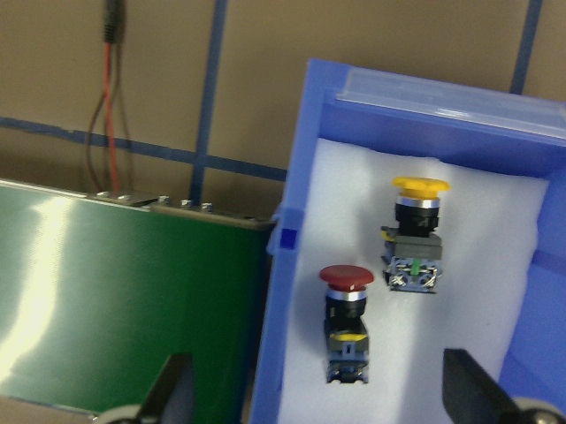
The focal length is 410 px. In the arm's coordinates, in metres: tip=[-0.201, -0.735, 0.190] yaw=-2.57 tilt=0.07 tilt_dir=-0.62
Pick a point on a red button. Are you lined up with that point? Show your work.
Red button: at (342, 277)
Spot straight below the gripper: (306, 278)
Error right in the image: about 0.024 m
Error up in the image: about 0.007 m
Image right, in the arm's axes = (cos(yaw), sin(yaw)) = (cos(-2.57), sin(-2.57)) = (-0.841, -0.541)
Image up, in the arm's axes = (-sin(yaw), cos(yaw)) = (0.541, -0.841)
Move = error right * image right + error up * image up = 0.024 * (-0.841, -0.541) + 0.007 * (0.541, -0.841) = (-0.016, -0.019) m
New position = tip + move = (-0.201, -0.735) + (-0.016, -0.019) = (-0.217, -0.754) m
Distance to move = sqrt((-0.016)^2 + (-0.019)^2) = 0.025 m
Lined up (within 0.02 m)? 0.025 >= 0.02, so no
